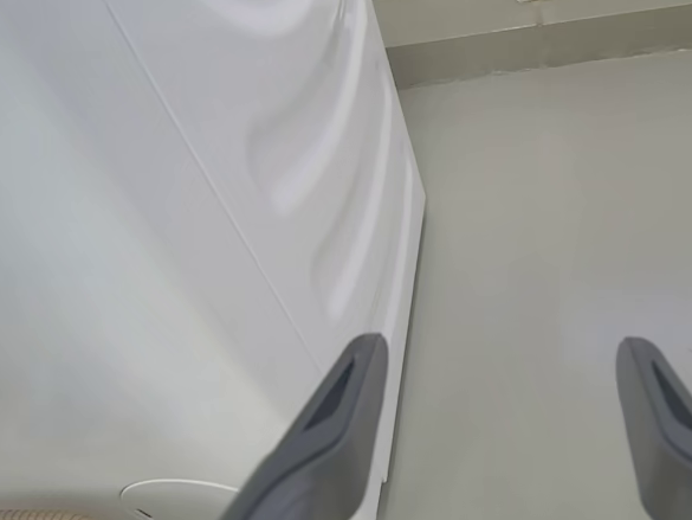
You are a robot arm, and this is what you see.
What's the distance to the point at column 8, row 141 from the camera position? About 21.5 centimetres from the camera.
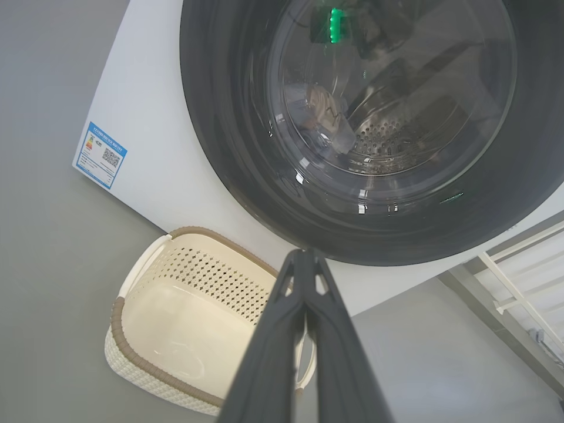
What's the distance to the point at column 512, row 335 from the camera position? About 134.8 centimetres from the camera.
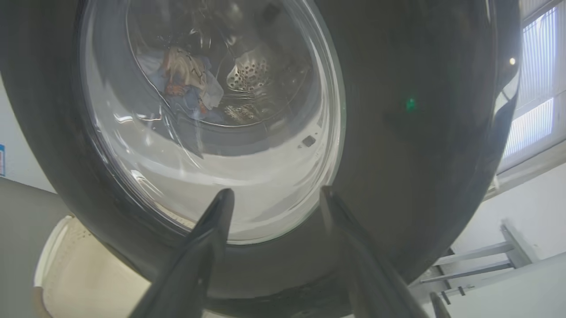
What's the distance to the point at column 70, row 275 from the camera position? About 39.2 centimetres from the camera.
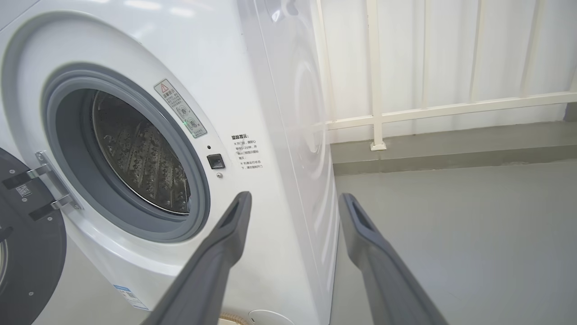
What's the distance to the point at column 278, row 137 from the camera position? About 27.9 centimetres from the camera.
